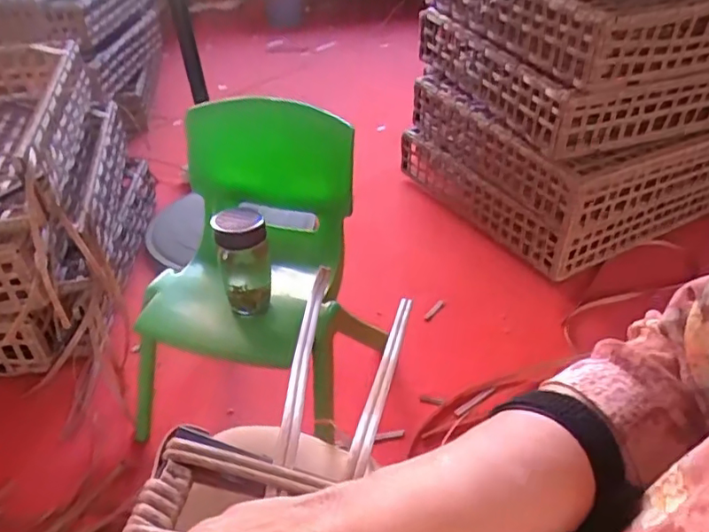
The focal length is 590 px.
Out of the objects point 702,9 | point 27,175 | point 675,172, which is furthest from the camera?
point 675,172

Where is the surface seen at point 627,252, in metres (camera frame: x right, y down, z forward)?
(0.758, -0.038, 1.635)

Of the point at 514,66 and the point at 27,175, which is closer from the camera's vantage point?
the point at 27,175

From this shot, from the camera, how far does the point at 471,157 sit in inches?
71.50

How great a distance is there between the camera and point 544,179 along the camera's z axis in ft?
4.794

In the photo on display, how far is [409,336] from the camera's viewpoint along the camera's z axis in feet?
4.475

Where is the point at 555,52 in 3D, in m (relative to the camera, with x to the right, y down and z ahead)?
(0.520, -0.552, 1.524)

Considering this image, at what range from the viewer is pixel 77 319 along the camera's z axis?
1.175 meters

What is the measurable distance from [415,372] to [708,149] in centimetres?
98.9

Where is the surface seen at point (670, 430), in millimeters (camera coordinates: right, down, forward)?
(148, 77, 276)

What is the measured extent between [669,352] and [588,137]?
1203mm

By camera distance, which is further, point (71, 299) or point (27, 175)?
point (71, 299)

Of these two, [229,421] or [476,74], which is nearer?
[229,421]

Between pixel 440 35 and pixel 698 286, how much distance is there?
192.0 centimetres

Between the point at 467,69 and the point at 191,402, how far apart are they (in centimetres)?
137.6

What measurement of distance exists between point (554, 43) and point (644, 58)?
0.839 ft

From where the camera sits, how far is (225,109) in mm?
1024

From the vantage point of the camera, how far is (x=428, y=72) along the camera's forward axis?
212.5cm

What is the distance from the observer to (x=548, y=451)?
0.251m

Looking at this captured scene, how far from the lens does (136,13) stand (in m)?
2.175

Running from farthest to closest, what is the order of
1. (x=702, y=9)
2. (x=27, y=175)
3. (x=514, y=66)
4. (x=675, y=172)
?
1. (x=514, y=66)
2. (x=675, y=172)
3. (x=702, y=9)
4. (x=27, y=175)

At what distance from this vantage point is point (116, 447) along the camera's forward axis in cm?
106.6

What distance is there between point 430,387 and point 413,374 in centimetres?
5.7
